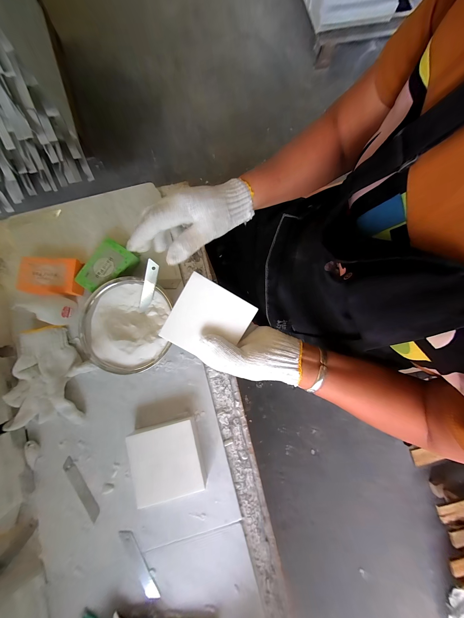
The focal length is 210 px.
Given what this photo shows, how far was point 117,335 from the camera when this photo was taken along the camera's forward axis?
1.062 ft

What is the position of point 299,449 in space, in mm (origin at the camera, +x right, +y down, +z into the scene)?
(361, 751, 1102)

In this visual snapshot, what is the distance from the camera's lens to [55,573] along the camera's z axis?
1.033ft

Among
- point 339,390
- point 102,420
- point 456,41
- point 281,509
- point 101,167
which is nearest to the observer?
point 456,41

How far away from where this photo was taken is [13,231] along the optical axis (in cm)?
38.8

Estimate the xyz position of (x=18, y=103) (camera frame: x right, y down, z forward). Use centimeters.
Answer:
(-88.2, -85.0, 85.7)

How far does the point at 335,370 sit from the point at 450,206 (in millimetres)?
197

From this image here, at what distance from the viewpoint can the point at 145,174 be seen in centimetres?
137.1

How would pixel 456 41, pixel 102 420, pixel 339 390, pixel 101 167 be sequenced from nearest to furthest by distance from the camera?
pixel 456 41, pixel 339 390, pixel 102 420, pixel 101 167

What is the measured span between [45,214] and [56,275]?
0.15m

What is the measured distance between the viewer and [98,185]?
123.0 cm

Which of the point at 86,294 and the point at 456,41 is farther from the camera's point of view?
the point at 86,294

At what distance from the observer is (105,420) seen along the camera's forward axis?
34.4cm

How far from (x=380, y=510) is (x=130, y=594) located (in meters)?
1.34

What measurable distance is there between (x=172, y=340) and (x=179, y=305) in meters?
0.05

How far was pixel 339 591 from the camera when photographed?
98.2cm

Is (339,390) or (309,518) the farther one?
(309,518)

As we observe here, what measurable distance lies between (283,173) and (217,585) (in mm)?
619

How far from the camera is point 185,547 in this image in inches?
12.48

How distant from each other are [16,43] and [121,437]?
1.59 metres

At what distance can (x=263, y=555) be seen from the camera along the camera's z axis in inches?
12.87

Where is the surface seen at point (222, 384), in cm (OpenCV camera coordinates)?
(-1.7, 13.2, 36.2)

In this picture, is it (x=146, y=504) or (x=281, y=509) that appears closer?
(x=146, y=504)
